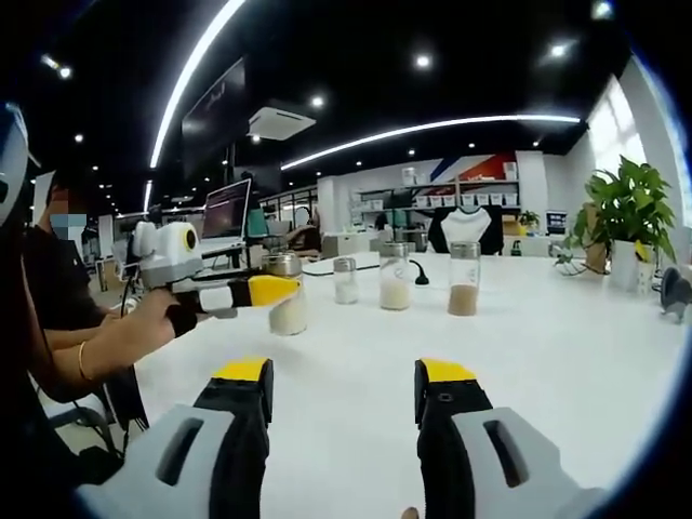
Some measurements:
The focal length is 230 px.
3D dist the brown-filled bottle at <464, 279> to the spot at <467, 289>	0.02 metres.
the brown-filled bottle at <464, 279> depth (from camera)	0.34 metres.
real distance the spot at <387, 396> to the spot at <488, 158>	5.48 metres.
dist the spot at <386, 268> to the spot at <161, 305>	0.35 metres.
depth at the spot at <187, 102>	1.98 metres.
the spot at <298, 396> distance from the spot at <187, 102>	3.54 metres.
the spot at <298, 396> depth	0.19 metres.
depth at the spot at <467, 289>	0.34 metres.
